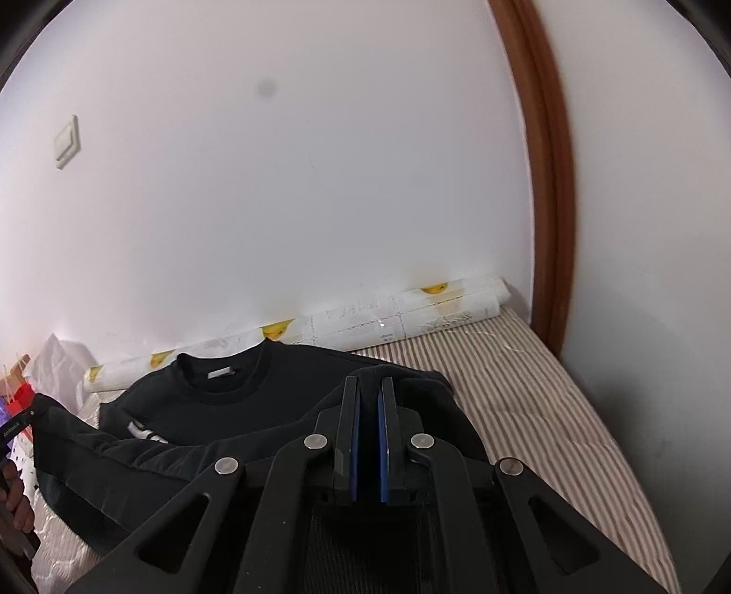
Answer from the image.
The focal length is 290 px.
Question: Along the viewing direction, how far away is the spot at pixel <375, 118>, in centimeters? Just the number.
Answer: 32.3

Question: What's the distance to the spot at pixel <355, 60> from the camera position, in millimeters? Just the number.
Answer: 285

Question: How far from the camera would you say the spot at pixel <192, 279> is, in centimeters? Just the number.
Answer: 40.2

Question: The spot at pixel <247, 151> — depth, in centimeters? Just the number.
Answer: 33.0

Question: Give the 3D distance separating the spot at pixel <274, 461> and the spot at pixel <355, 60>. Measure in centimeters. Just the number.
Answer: 41.6

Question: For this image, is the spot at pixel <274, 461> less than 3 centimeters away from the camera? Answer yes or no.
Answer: no

